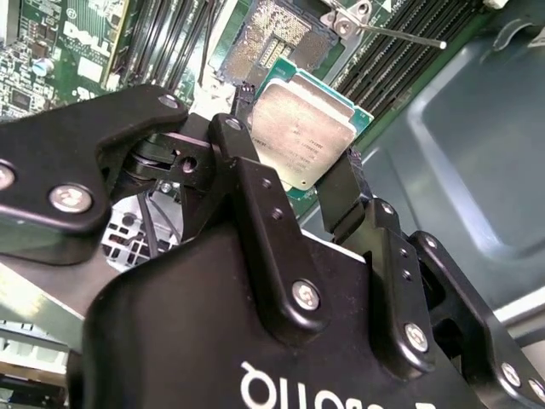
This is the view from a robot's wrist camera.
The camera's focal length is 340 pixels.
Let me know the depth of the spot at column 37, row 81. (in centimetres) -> Roughly 21.5 centimetres
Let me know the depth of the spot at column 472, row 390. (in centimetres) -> Roughly 8.3 centimetres
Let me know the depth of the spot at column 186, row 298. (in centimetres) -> Roughly 6.2 centimetres
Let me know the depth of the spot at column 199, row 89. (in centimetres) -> Roughly 21.2 centimetres
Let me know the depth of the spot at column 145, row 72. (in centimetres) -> Roughly 20.6 centimetres
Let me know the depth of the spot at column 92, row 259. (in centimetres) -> Roughly 6.8 centimetres
